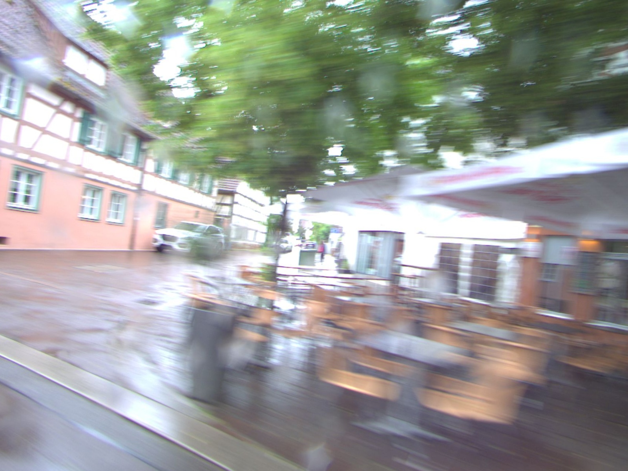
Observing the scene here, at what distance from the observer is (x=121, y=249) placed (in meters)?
17.0

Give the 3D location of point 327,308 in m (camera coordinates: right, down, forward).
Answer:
(0.23, 1.13, 6.20)

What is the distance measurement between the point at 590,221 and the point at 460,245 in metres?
8.78

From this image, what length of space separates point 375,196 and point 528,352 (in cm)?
580

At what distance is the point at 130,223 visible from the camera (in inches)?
686

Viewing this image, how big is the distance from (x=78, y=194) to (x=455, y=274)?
13.8m

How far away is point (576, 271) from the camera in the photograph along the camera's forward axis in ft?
29.7

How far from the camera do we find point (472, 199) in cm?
537

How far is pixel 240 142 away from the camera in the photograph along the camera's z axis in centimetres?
341

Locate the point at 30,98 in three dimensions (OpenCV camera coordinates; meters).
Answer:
(-8.77, -4.09, 12.46)

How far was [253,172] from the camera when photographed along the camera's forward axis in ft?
19.1

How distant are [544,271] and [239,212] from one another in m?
24.0

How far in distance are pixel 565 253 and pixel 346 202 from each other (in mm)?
5667

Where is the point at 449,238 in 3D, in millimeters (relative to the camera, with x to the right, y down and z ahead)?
(4724, 101, 13274)

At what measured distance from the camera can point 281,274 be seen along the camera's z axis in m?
7.84

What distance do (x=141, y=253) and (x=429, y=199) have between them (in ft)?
49.4

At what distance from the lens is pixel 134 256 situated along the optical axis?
50.7 ft

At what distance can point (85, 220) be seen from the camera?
49.3ft

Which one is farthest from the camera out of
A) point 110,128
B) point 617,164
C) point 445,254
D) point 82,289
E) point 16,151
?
point 110,128

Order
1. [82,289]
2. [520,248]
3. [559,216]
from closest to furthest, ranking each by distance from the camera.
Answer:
1. [559,216]
2. [82,289]
3. [520,248]

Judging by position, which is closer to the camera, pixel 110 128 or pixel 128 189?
pixel 110 128

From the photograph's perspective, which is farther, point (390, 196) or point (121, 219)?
point (121, 219)
